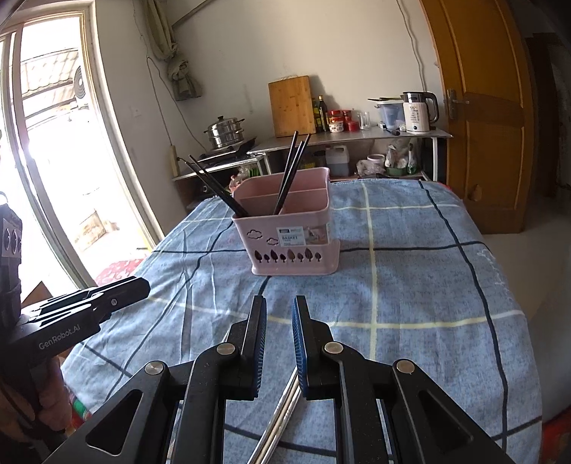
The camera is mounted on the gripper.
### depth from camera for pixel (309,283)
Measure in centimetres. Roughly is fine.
Roughly 34 centimeters

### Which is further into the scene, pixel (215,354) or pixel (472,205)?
Pixel (472,205)

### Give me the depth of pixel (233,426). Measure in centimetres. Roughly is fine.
Roughly 18 centimeters

